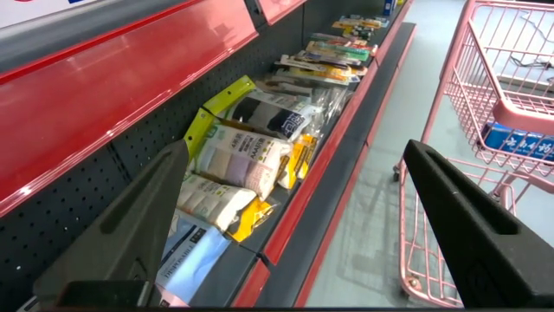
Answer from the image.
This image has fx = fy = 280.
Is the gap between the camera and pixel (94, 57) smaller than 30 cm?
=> yes
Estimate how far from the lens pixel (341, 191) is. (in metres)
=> Around 1.088 m.
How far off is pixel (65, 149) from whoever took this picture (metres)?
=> About 0.123 m from the camera.
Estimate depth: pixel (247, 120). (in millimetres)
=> The camera is 640 mm from pixel (247, 120).
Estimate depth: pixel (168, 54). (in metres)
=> Around 0.161 m.
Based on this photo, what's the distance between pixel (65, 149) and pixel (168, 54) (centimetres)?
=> 7.4 cm
